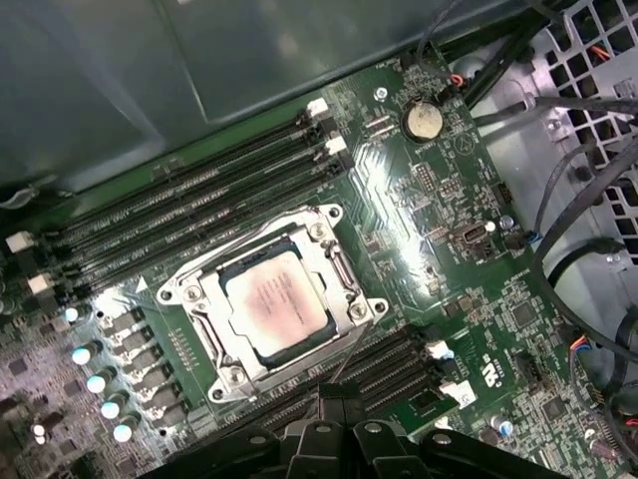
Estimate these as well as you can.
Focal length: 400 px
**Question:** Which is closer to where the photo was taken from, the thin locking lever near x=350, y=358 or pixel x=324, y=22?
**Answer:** pixel x=324, y=22

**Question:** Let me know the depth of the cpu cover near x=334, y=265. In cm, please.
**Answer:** 20.3

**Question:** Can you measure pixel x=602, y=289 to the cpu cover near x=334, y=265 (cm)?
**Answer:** 17.9

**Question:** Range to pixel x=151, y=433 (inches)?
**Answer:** 7.6

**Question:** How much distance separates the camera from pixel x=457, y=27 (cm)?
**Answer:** 22.2

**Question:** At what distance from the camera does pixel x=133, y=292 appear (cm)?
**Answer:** 19.2

